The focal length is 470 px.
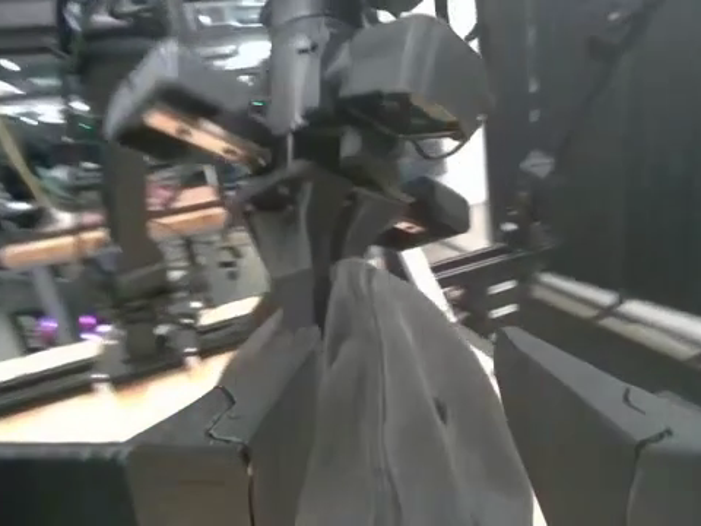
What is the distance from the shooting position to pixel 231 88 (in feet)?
0.591

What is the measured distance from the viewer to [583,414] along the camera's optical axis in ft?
0.227

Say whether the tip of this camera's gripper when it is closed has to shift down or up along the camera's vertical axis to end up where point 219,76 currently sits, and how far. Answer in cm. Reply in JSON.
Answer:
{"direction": "up", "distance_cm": 8.9}

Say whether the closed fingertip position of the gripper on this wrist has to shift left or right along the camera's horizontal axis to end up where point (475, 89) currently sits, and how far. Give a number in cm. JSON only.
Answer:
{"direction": "right", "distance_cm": 3.9}

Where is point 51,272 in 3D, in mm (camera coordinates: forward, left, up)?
(1735, 1077, -34)

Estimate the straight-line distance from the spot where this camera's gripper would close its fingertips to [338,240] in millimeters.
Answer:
117

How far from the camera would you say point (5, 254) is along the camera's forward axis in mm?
1612

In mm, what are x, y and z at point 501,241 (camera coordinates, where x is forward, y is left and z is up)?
(811, -262, 37)

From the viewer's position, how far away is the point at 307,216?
204mm

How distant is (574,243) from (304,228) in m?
2.648

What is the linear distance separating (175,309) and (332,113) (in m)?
0.500

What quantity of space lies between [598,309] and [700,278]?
505mm

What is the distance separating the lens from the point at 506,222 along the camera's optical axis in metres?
0.792

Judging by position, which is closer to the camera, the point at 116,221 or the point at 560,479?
the point at 560,479

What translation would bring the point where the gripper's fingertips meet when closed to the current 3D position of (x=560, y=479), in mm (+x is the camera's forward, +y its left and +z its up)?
(-32, -21, -16)

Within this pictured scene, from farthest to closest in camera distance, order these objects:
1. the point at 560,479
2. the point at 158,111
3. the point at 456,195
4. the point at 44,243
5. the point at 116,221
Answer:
the point at 44,243 > the point at 116,221 > the point at 456,195 > the point at 158,111 > the point at 560,479

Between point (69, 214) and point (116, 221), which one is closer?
point (116, 221)

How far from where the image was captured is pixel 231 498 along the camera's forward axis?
54mm

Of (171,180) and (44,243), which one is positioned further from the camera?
(171,180)

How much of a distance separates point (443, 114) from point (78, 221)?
6.618 ft

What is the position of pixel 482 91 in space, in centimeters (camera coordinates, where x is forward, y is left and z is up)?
(20.4, -5.8, 7.5)

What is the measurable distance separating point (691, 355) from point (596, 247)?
2.383 feet

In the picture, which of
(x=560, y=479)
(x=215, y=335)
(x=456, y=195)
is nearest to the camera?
(x=560, y=479)

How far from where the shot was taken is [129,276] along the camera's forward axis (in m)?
0.563

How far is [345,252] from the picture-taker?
0.220 metres

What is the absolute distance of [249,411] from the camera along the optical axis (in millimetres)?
66

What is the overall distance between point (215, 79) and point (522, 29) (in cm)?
265.4
